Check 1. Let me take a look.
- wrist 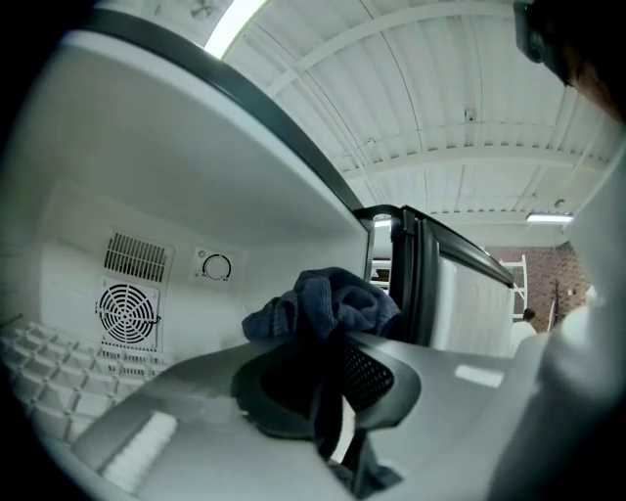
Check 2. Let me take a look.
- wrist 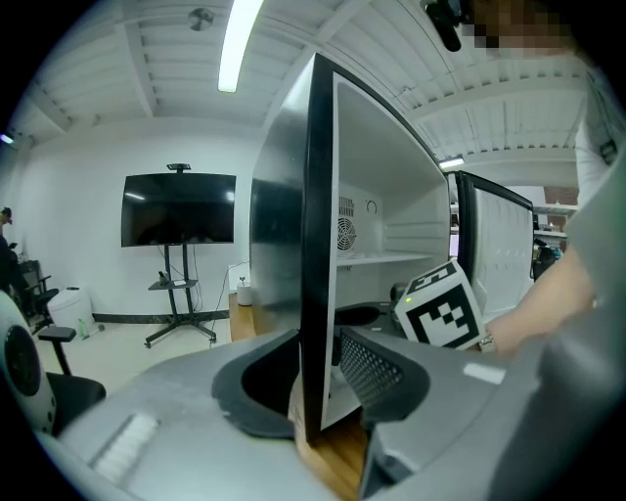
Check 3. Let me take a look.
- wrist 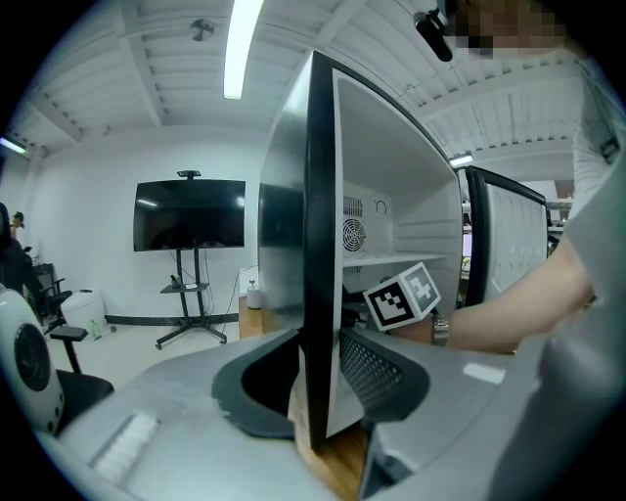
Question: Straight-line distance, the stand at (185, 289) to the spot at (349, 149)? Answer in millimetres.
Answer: 1737 mm

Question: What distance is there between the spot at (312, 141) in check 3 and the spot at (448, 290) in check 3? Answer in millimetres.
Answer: 424 mm

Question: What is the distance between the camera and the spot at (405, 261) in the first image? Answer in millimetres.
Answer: 112 mm

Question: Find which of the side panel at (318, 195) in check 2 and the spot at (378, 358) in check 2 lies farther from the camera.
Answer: The side panel at (318, 195) in check 2

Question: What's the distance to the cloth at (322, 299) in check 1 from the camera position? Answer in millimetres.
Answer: 100 mm

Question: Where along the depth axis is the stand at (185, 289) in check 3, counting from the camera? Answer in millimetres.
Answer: 1158 mm

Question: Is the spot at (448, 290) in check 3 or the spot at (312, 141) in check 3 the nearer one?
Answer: The spot at (312, 141) in check 3

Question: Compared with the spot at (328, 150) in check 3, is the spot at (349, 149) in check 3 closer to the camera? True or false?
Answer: False

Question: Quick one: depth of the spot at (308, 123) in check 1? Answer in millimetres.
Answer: 1445 mm

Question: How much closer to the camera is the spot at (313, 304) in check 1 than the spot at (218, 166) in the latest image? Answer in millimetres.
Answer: 1502 mm

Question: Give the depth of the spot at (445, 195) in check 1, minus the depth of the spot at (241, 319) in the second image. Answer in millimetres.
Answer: 1408 mm

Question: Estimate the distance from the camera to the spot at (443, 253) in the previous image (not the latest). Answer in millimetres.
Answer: 309 mm

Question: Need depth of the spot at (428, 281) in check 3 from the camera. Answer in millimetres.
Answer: 182 mm

